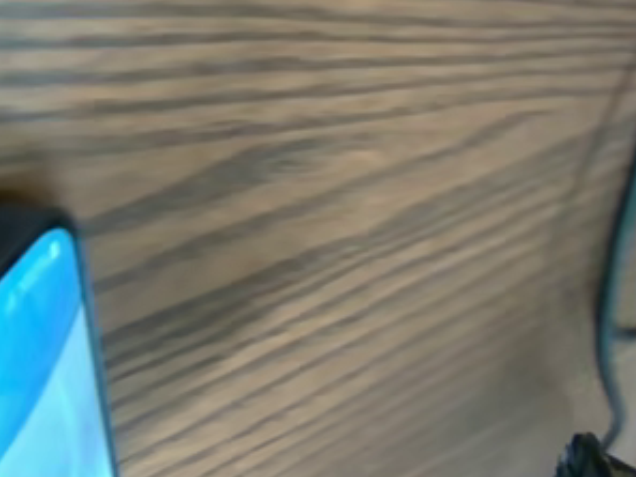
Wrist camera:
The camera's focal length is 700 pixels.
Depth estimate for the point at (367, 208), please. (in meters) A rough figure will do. 0.14 meters
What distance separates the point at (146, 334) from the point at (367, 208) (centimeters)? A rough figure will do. 5 centimeters
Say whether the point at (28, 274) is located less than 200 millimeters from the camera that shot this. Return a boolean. True
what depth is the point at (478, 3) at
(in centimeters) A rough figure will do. 13 centimeters
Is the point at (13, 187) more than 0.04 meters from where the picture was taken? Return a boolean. True
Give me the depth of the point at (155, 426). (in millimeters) 128 millimeters
